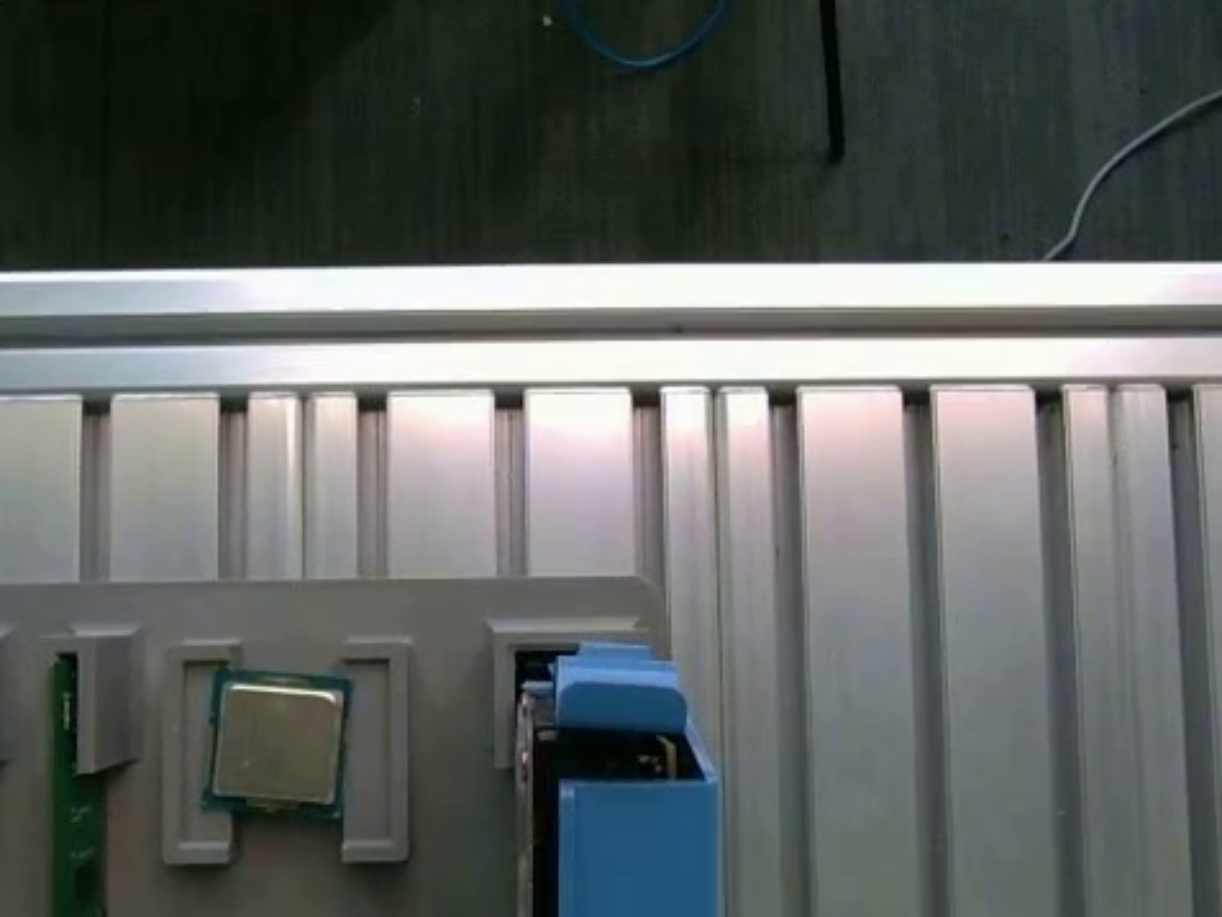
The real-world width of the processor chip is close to 1.4 in.
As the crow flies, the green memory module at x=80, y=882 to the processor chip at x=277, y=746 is 2.4 in.
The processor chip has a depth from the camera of 10.4 in.
